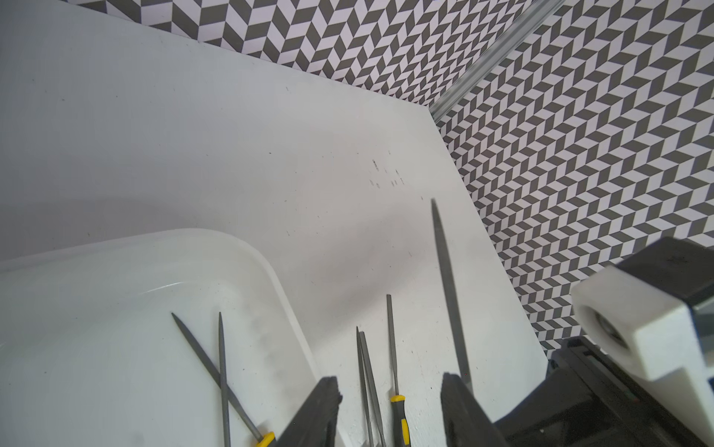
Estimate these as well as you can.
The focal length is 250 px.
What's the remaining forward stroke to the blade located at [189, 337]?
8.4 cm
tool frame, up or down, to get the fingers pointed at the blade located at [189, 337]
down
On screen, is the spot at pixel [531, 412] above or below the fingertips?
below
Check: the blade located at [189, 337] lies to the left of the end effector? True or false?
true
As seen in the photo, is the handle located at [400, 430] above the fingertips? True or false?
false
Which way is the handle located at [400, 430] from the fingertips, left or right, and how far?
0.7 cm right
